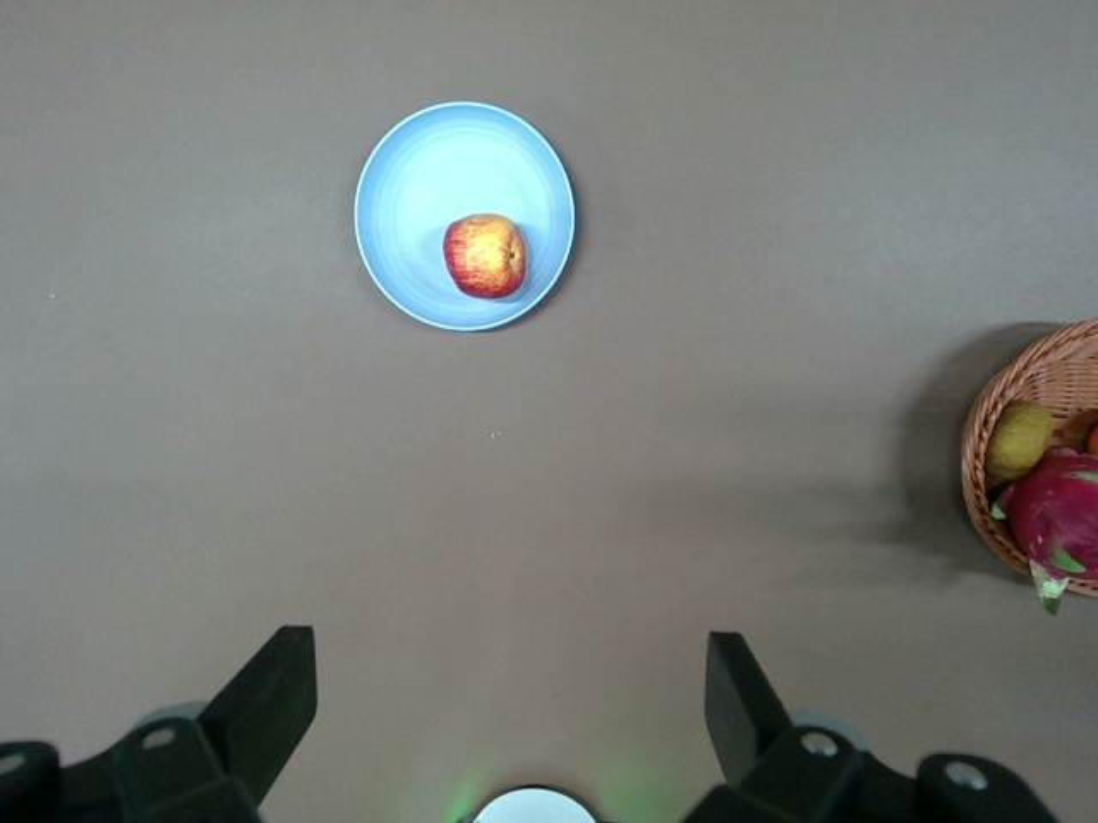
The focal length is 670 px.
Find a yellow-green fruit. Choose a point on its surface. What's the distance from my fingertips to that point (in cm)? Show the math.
Where the fingertips would meet: at (512, 670), depth: about 16.4 cm
Yellow-green fruit: at (1023, 429), depth: about 56.7 cm
Forward = object depth - fingertip depth = 56.7 - 16.4 = 40.3 cm
Right of the fingertips: about 41.4 cm
Down from the fingertips: about -5.3 cm
Total distance = sqrt(forward^2 + right^2 + down^2) = sqrt(40.3^2 + 41.4^2 + (-5.3)^2) = 58.0 cm
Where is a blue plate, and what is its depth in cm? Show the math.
Pixel: (455, 162)
Opposite edges: (384, 136), (543, 295)
Apparent size = sqrt((543 - 384)^2 + (295 - 136)^2) = 225 px
True size: about 20.0 cm
Distance = focal length * true size / apparent size = 670 * 20.0 / 225 = 59.6 cm
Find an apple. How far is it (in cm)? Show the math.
Pixel: (482, 244)
Opposite edges: (484, 215), (484, 297)
Apparent size = 297 - 215 = 82 px
True size: about 6.8 cm
Distance = focal length * true size / apparent size = 670 * 6.8 / 82 = 55.6 cm
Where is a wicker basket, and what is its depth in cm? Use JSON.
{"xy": [1054, 376], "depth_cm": 59.0}
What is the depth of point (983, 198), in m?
0.598
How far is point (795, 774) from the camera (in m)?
0.098
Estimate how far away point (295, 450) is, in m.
0.664
